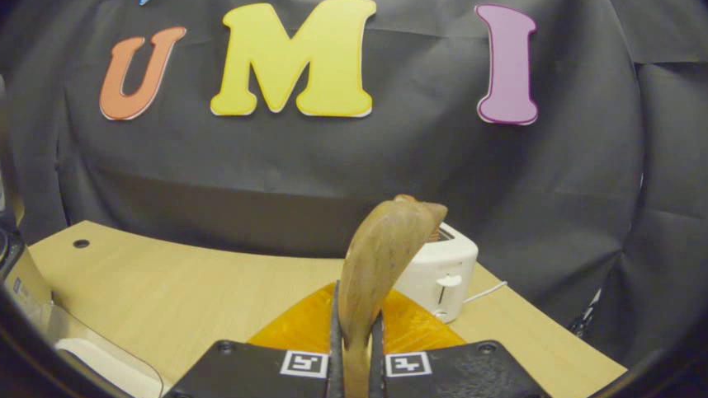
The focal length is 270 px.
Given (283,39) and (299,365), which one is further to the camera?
(283,39)

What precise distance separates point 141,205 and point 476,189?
2.770 ft

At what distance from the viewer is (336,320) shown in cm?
10.1

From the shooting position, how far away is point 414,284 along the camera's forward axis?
1.068 feet

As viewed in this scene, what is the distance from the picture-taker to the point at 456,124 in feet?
1.60

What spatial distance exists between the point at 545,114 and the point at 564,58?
18.8 cm

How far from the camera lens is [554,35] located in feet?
1.29

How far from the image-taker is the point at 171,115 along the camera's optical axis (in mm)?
518

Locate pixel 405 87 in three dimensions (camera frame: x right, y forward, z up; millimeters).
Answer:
(101, 478, 243)

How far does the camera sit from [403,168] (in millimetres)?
526

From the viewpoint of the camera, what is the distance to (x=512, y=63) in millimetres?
425

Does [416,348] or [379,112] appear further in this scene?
[379,112]

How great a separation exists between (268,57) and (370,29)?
0.738 feet

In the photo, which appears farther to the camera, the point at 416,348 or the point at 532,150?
the point at 532,150

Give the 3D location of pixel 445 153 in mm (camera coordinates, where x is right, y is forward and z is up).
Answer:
(182, 513, 102)

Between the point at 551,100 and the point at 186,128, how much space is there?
2.772 ft

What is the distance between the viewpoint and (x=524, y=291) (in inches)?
22.20

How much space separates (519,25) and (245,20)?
62.8 cm

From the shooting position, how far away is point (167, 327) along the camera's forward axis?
0.30m

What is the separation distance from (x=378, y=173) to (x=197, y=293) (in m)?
0.44

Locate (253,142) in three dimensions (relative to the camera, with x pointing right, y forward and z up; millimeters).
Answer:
(-208, 527, 131)
